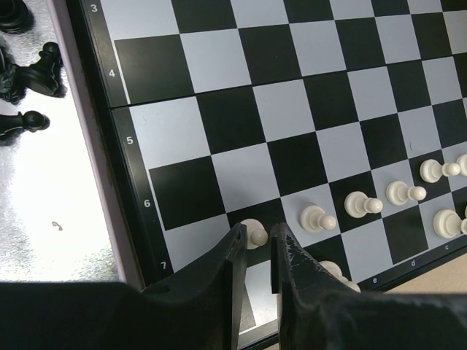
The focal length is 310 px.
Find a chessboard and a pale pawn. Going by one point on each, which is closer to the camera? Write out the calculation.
Chessboard: at (284, 103), depth: about 17.9 cm
Pale pawn: at (403, 193), depth: about 20.2 cm
Compare the depths: 17.9 < 20.2
Closer to the camera: chessboard
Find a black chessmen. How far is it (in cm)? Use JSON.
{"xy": [37, 74], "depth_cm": 13.8}
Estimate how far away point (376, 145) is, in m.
0.200
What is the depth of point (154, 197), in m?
0.153
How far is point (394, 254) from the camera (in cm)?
20.1
